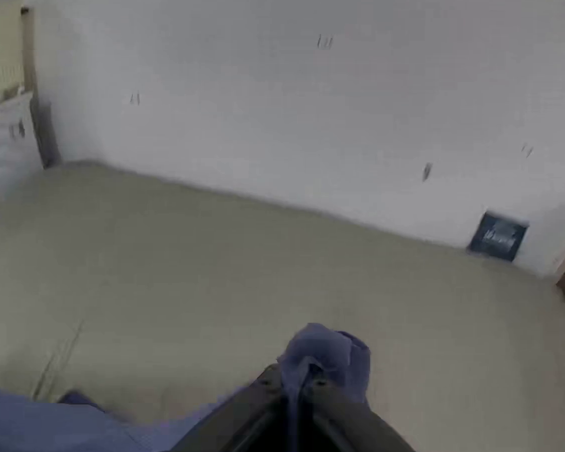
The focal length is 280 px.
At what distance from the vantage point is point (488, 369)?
0.412m

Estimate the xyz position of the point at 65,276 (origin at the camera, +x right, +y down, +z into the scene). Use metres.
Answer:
(-0.496, 0.107, 0.523)

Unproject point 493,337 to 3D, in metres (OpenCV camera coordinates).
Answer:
(0.459, 0.239, 0.475)

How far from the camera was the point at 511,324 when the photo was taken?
19.82 inches

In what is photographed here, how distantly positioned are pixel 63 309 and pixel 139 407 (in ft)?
0.908

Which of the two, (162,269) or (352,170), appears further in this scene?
(352,170)

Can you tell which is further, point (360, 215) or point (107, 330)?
point (360, 215)

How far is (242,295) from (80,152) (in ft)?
3.650

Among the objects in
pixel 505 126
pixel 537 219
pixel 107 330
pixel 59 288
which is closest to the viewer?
pixel 107 330

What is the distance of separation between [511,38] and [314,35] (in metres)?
0.518

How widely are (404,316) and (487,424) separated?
27.7 cm

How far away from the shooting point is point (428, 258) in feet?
2.302

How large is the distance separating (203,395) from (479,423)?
465mm

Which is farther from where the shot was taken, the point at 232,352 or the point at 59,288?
the point at 59,288

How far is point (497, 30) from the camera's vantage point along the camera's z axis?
0.462 metres

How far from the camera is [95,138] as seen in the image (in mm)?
1007

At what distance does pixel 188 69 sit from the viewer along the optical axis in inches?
30.13

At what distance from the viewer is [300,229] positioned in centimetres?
76.2

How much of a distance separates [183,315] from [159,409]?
18.4 cm

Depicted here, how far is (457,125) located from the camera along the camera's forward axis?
0.634 m

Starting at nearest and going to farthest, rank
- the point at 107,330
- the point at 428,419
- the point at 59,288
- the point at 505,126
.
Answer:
1. the point at 428,419
2. the point at 107,330
3. the point at 59,288
4. the point at 505,126

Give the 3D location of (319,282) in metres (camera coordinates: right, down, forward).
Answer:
(0.080, 0.122, 0.597)

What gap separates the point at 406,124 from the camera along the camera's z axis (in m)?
0.681
